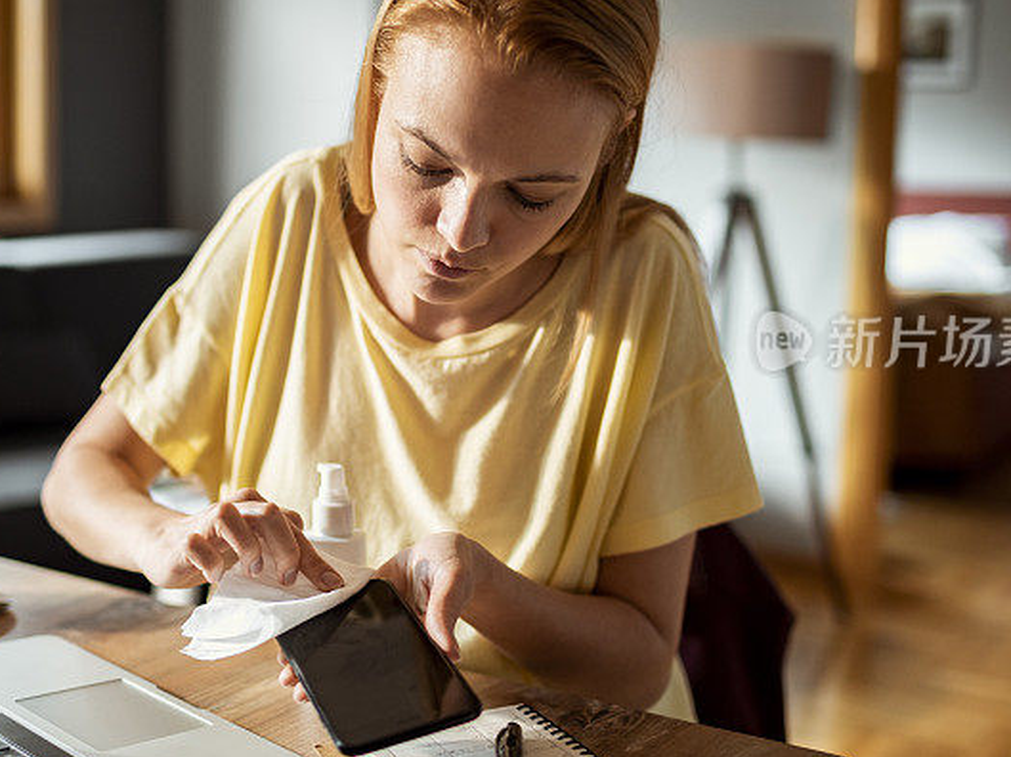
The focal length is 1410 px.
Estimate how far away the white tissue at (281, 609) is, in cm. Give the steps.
Endpoints: (183, 654), (354, 563)
True span ≈ 11.5 cm
Span in pixels = √((354 − 183)² + (654 − 563)²) = 194 px
Distance = focal length × true span / span in pixels = 1410 × 11.5 / 194 = 83.6 cm
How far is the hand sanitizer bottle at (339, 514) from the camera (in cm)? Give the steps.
Endpoints: (324, 463), (350, 563)
True span ≈ 7.1 cm
Span in pixels = √((350 − 324)² + (563 − 463)²) = 103 px
Distance = focal length × true span / span in pixels = 1410 × 7.1 / 103 = 97.2 cm
